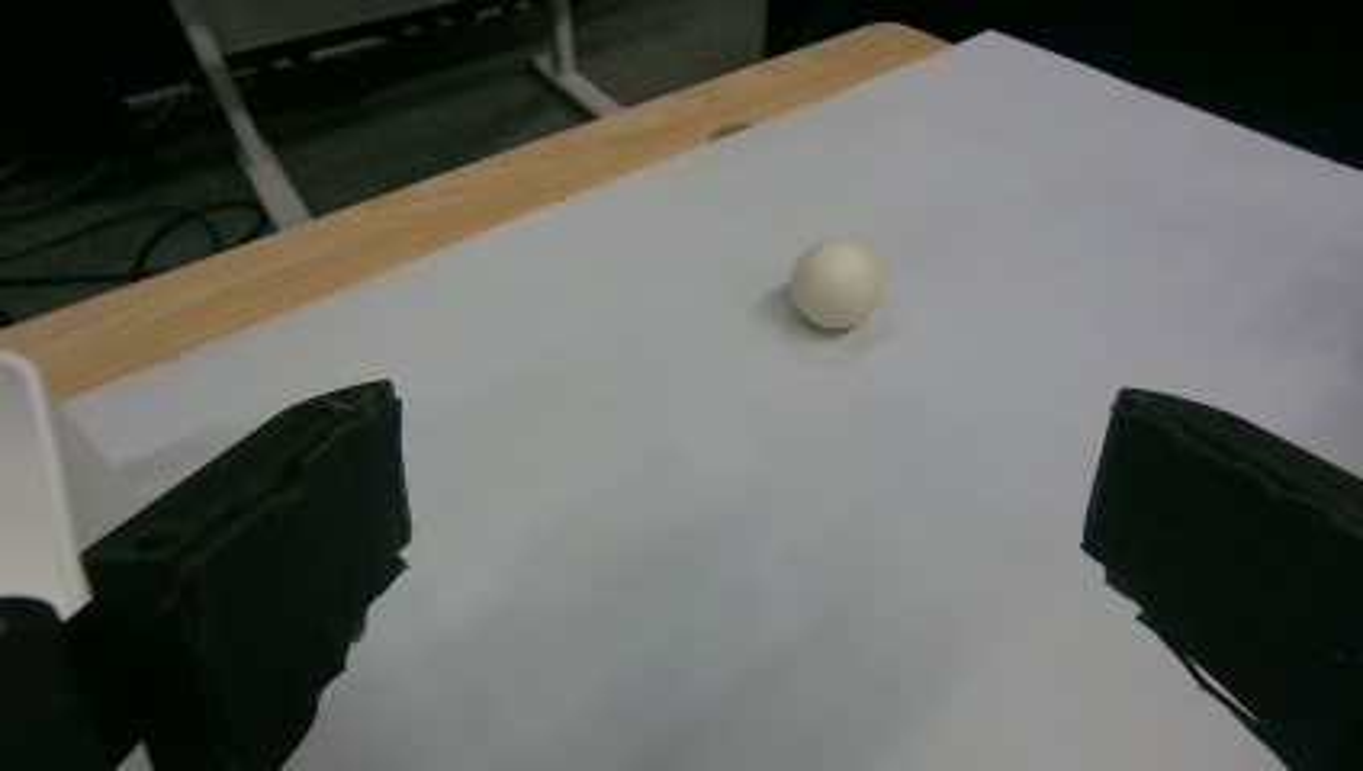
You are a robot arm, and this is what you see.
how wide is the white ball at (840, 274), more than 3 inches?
nope

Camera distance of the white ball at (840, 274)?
approximately 29.8 centimetres

